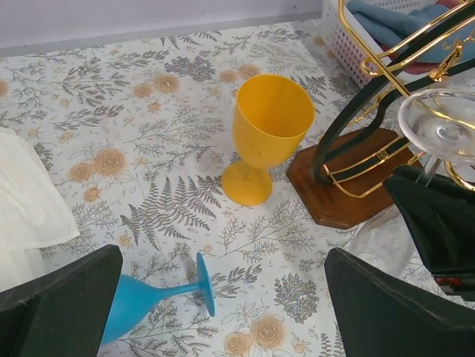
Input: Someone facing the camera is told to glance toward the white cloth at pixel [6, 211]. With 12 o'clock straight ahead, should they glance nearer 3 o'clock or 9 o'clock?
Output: 3 o'clock.
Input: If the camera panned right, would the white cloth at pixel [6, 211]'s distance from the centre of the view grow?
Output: Yes.
